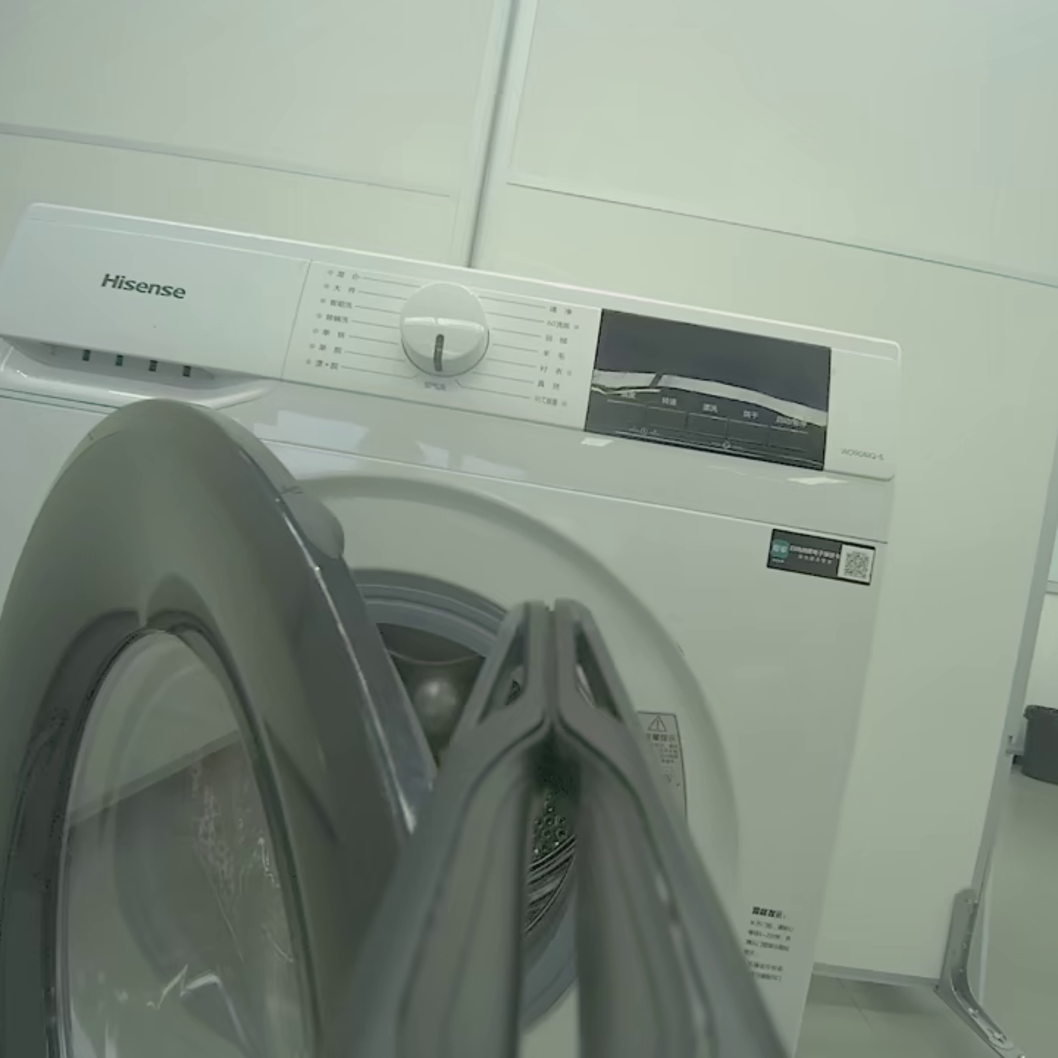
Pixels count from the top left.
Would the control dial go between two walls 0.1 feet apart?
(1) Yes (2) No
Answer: (2) No
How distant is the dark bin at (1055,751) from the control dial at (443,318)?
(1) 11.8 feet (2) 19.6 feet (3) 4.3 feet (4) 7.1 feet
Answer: (1) 11.8 feet
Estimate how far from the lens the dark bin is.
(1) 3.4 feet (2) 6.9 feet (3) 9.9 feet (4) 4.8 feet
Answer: (3) 9.9 feet
